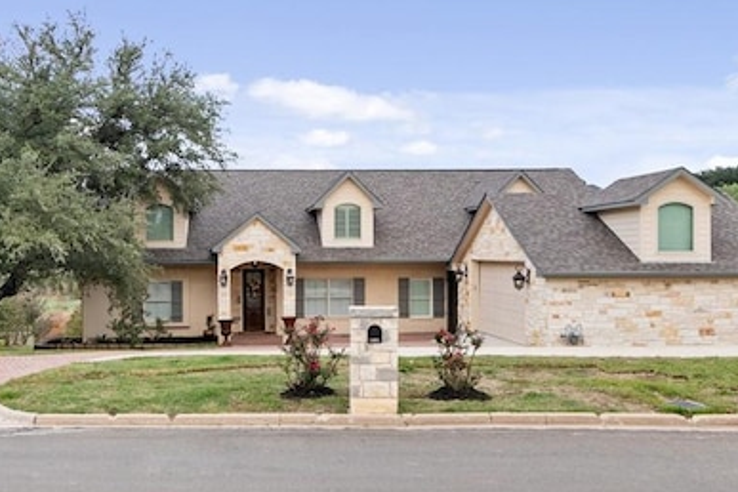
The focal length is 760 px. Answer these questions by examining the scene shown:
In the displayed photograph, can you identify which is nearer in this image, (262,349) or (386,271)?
(262,349)

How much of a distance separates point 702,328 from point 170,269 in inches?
640

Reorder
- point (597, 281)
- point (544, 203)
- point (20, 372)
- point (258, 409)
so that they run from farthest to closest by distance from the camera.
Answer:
point (544, 203) > point (597, 281) > point (20, 372) > point (258, 409)

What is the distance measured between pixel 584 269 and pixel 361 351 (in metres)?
10.6

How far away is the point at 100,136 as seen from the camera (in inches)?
892

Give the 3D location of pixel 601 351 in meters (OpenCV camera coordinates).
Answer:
(5.48, 2.51, 18.11)

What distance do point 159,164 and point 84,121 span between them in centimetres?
263

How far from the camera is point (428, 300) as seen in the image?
26.7 meters

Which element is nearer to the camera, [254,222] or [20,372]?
[20,372]

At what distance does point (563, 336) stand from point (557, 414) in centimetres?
920

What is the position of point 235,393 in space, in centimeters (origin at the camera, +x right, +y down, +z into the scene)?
(-211, 233, 1174)

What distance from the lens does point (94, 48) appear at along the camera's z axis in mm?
22092

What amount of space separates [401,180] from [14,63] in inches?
575

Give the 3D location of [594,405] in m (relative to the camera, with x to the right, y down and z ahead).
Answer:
(3.39, 2.41, 11.52)

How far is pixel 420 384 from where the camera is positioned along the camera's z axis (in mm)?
12861

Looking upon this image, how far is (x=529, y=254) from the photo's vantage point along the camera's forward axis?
20.5m

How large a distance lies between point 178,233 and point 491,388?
1551 cm

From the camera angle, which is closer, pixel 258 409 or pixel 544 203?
pixel 258 409

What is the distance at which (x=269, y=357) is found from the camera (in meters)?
15.7

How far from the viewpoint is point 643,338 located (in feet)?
65.9

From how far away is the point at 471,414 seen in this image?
10.8 meters

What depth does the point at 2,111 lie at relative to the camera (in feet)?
68.9

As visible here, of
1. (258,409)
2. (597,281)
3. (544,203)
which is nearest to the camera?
(258,409)
